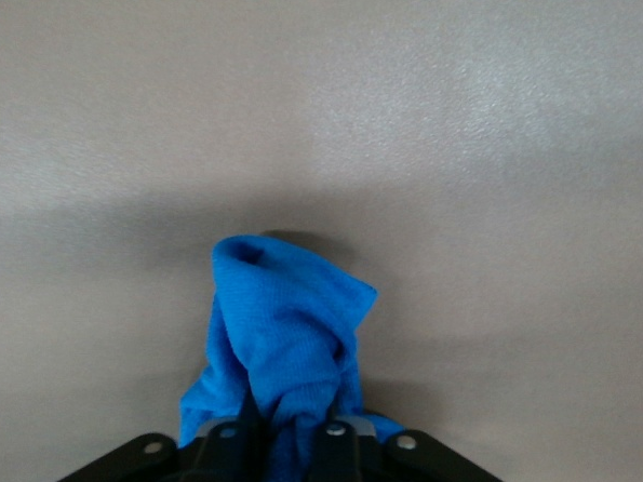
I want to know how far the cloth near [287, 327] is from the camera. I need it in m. About 0.126 m from the camera.
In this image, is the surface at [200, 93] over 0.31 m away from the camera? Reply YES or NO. NO
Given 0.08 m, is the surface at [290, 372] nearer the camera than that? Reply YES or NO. NO
